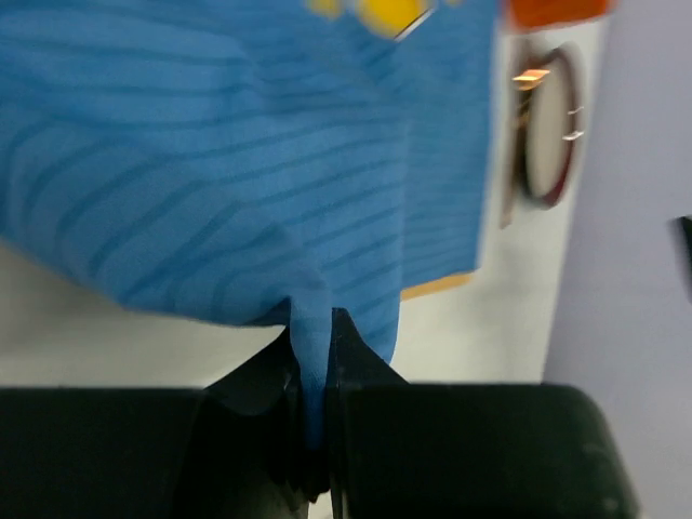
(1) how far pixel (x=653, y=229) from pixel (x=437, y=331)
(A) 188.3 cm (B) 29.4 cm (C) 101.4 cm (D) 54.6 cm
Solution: D
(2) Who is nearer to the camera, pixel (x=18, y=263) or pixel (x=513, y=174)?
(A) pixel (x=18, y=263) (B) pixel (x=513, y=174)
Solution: A
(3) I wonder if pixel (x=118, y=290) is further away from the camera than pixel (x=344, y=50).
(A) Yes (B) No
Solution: B
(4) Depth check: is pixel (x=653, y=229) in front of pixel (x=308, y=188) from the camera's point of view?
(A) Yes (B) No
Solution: B
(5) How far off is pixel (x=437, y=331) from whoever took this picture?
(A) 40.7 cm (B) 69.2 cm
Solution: A
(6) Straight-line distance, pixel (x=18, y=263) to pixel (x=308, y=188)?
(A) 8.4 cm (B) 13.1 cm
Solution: B
